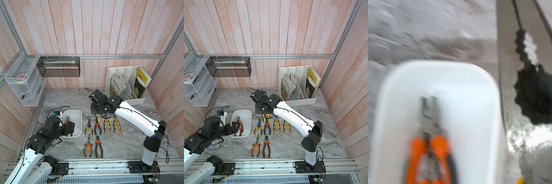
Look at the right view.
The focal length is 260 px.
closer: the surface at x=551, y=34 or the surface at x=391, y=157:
The surface at x=551, y=34
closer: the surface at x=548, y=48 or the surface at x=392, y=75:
The surface at x=548, y=48
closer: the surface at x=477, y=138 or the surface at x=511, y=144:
The surface at x=511, y=144
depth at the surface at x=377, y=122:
39.2 cm
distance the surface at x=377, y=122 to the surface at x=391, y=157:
4.8 cm
